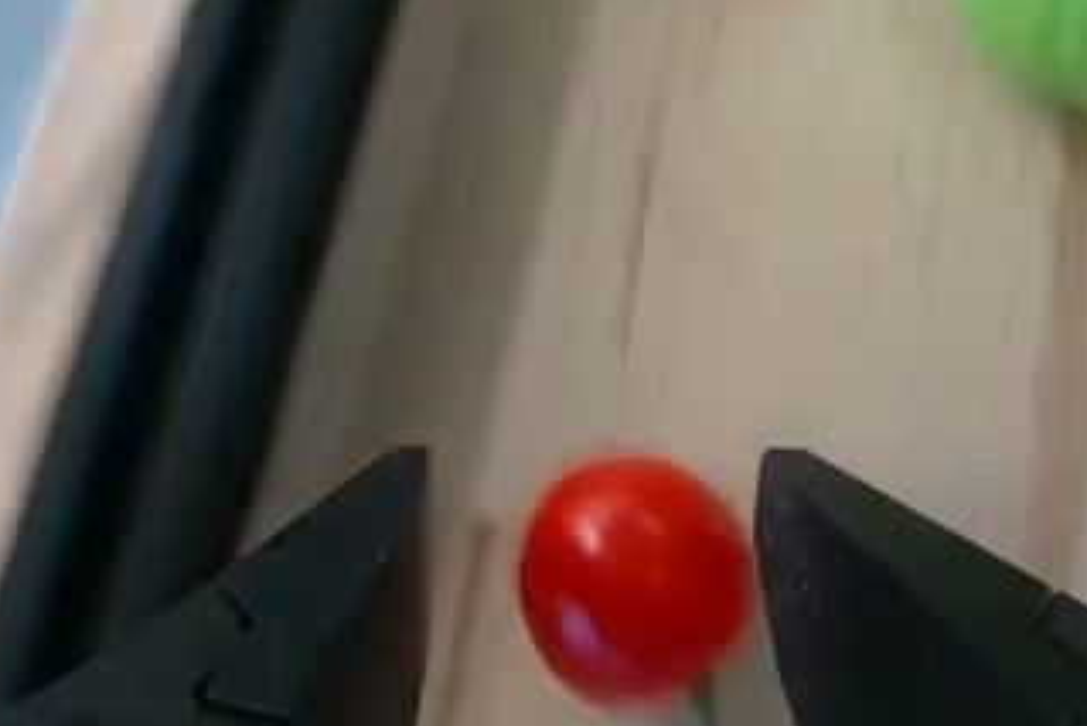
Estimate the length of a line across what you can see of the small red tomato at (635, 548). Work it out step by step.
Actual size ≈ 2.4 cm
Edges: (635, 458), (635, 700)
Apparent size = 700 - 458 = 242 px
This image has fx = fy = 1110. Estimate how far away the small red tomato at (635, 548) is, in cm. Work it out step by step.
Distance from the camera = focal length · actual size / apparent size = 1110 · 2.4 / 242 = 11.0 cm
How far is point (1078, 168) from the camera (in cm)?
13.0
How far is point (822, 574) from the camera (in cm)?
8.8
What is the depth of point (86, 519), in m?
0.11
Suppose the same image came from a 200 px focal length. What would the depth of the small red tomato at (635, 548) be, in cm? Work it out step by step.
Distance from the camera = focal length · actual size / apparent size = 200 · 2.4 / 242 = 2.0 cm
